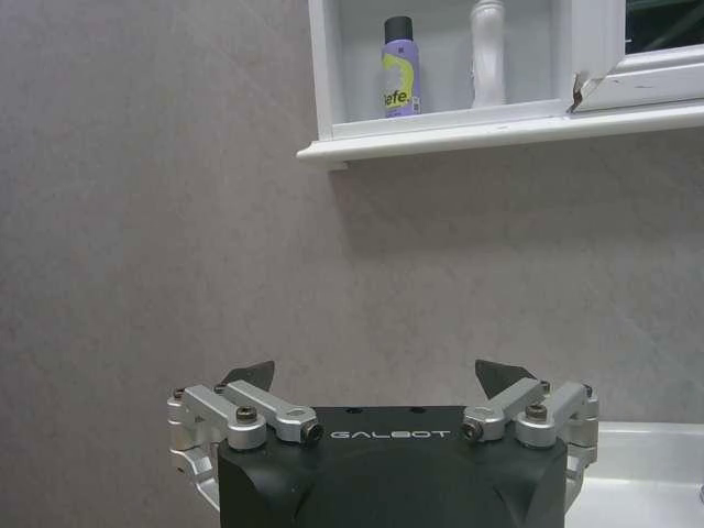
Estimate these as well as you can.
how far away is the point at x=613, y=196 from the camera in this shot
(Unit: cm) Round it. Return JSON.
=> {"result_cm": 53}
Which is closer to the camera if you compare the point at x=495, y=194 and the point at x=272, y=314? Return JSON.
=> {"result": "point at x=495, y=194"}
The point at x=110, y=395 and the point at x=241, y=172: which one is nearer to the camera? Return JSON.
=> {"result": "point at x=241, y=172"}
Tell me the distance from the camera to the point at x=675, y=287. (Unit: cm) Round it. Return JSON.
=> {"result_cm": 53}
